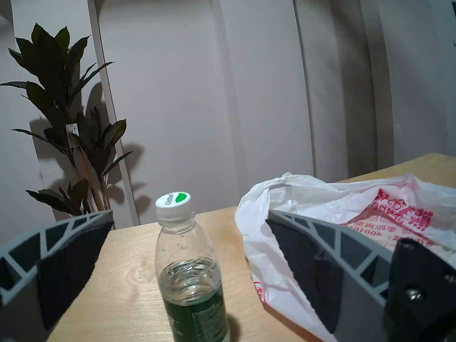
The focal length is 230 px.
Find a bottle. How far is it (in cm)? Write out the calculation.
Location: (193, 287)
Edges: (159, 288), (220, 270)
Size in pixels = √((220 − 159)² + (288 − 270)²) = 64 px
Physical size ≈ 5.7 cm
Depth = focal length × physical size / size in pixels = 230 × 5.7 / 64 = 20.5 cm
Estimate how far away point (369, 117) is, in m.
1.831
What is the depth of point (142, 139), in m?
1.632
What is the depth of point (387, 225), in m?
0.366
